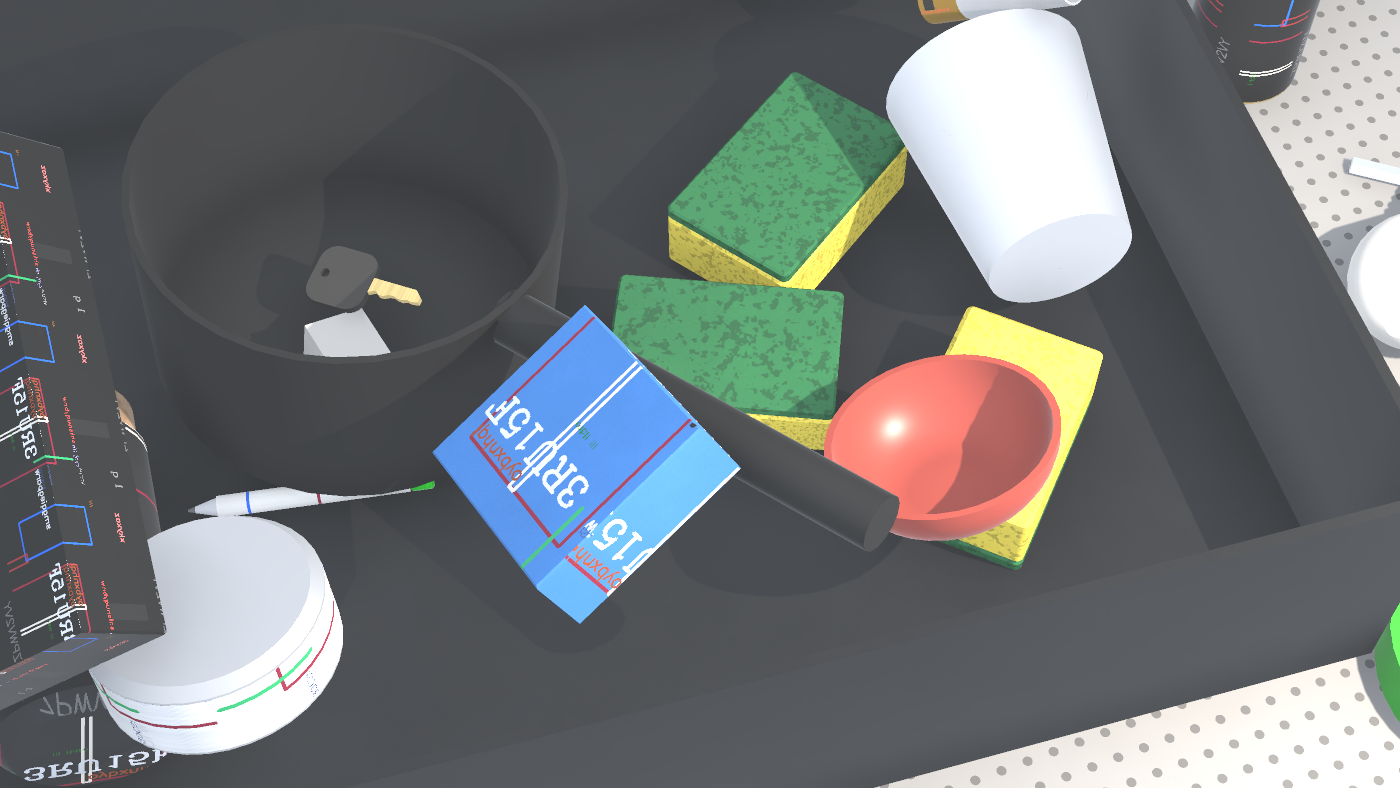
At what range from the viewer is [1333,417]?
0.824 meters

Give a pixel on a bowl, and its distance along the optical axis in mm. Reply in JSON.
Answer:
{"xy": [950, 442], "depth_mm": 852}

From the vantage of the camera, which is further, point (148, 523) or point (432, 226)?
point (432, 226)

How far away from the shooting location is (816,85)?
958 millimetres

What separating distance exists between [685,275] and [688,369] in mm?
75

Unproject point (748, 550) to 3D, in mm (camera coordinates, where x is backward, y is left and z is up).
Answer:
(-873, -19, -63)

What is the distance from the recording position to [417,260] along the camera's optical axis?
0.938m

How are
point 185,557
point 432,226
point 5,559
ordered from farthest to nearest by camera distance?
point 432,226
point 185,557
point 5,559

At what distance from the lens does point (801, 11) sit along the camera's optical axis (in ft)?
3.382

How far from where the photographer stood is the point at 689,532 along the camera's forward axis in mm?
877

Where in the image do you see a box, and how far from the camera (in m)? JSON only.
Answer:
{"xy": [583, 464], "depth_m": 0.747}

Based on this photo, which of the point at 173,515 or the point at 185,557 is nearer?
the point at 185,557

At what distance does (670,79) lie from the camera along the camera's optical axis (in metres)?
1.008

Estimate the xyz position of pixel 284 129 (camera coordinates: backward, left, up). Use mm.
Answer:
(-924, 176, 112)

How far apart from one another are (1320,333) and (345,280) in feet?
1.270

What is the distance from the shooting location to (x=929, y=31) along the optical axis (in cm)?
102.4

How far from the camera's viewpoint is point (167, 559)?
29.88 inches

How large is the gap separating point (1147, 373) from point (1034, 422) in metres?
0.109

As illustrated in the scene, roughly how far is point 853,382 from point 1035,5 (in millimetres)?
171
